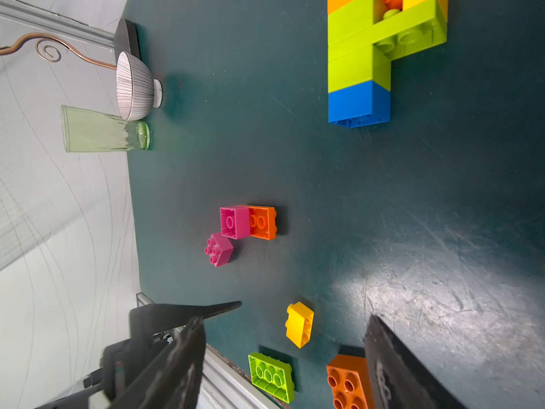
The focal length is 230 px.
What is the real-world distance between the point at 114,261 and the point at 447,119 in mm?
819

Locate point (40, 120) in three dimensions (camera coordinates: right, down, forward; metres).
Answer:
(-0.585, -0.198, 0.599)

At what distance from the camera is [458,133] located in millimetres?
134

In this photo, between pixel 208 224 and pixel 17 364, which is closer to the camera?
pixel 208 224

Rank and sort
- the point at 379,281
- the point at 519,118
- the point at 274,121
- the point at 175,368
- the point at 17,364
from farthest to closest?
the point at 17,364
the point at 274,121
the point at 379,281
the point at 519,118
the point at 175,368

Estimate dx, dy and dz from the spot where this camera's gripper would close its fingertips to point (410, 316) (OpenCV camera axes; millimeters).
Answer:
(95, 26, 66)

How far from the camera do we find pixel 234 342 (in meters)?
0.34

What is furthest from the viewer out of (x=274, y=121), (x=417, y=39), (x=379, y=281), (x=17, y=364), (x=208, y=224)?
(x=17, y=364)

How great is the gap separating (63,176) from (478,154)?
0.83m

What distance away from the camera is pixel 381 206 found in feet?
0.56

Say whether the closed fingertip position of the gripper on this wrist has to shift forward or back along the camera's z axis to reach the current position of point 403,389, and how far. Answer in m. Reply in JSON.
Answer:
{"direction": "back", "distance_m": 0.027}

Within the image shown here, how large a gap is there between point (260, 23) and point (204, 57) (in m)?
0.12

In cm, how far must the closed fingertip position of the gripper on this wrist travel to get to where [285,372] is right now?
19.0

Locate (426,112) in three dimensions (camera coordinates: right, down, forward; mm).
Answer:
(101, -55, 144)

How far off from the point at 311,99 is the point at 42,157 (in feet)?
2.40

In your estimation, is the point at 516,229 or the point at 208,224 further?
the point at 208,224

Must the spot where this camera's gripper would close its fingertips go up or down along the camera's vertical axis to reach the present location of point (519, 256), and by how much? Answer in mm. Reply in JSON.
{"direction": "up", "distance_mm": 22}

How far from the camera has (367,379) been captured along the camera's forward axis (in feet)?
0.57

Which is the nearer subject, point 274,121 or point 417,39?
point 417,39

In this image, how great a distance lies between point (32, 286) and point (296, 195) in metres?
0.73

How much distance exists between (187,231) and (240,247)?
0.530ft

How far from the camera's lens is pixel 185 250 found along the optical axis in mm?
438

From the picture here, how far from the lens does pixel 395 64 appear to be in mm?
155

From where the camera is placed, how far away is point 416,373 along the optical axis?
0.215ft

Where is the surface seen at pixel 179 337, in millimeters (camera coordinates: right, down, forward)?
(-35, 46, 89)

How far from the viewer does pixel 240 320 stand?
323 millimetres

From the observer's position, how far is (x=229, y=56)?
0.964 feet
